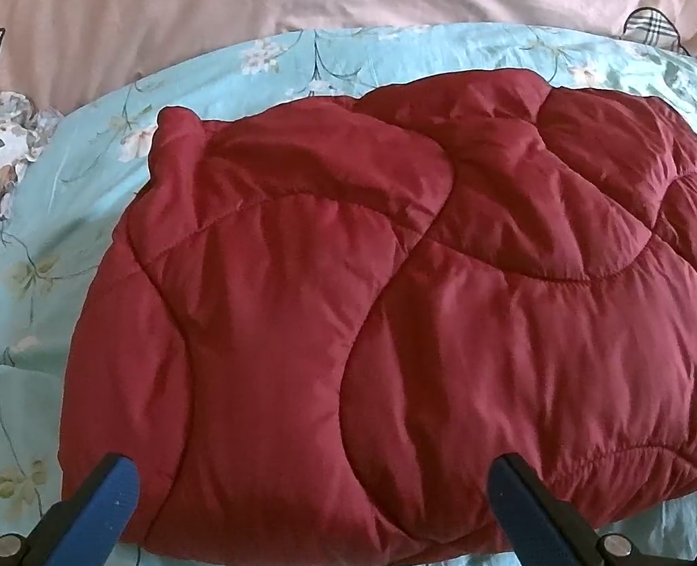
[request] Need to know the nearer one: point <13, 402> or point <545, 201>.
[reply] Pretty sure it's point <545, 201>.
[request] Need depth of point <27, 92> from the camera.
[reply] 45.9cm, roughly.
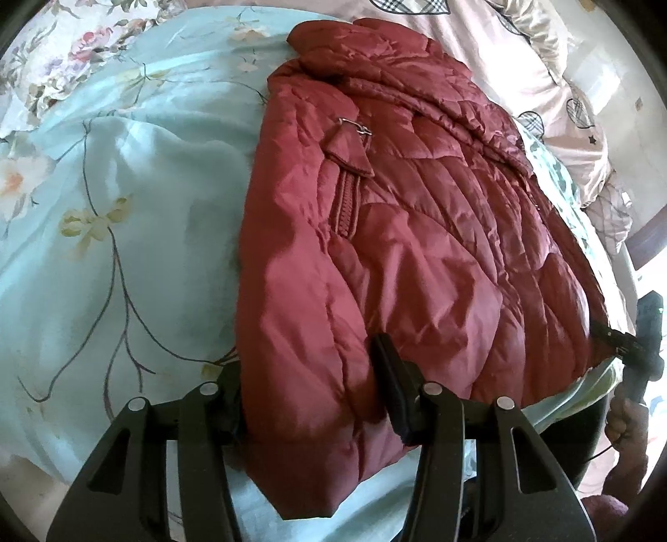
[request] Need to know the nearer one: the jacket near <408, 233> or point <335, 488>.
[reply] Pretty sure it's point <335, 488>.
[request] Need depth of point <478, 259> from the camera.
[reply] 18.1cm, roughly.
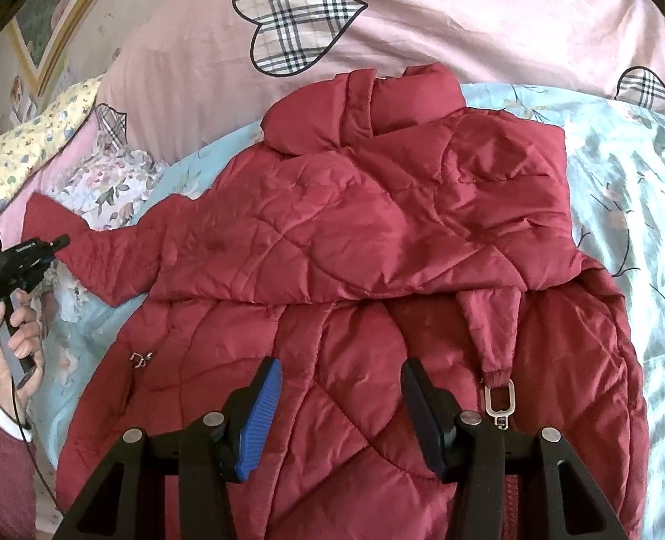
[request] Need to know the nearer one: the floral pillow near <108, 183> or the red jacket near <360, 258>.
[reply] Pretty sure it's the red jacket.
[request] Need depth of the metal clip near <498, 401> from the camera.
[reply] 12.4cm, roughly.
